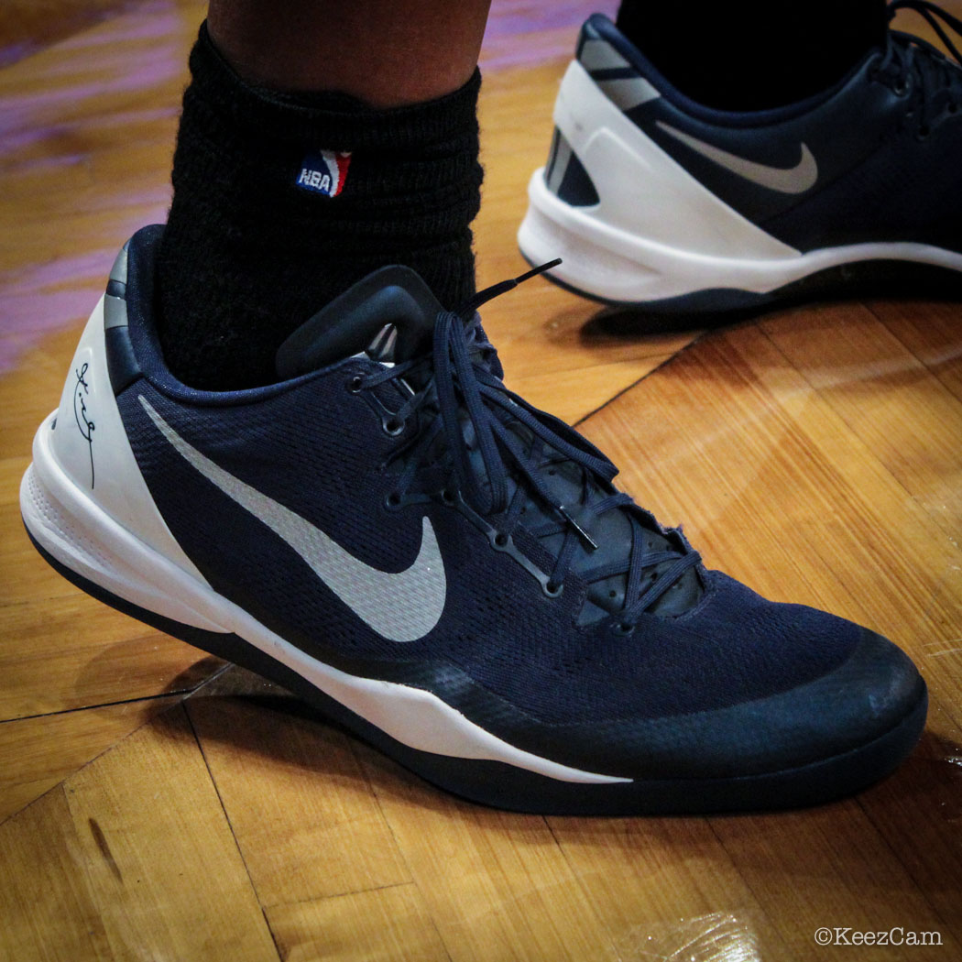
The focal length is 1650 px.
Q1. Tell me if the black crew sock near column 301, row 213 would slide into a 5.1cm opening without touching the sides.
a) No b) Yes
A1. a)

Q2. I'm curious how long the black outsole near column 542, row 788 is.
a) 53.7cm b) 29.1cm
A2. b)

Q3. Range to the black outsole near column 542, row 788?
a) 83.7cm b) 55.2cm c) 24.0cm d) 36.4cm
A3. b)

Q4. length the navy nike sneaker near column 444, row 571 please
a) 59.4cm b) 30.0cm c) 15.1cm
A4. b)

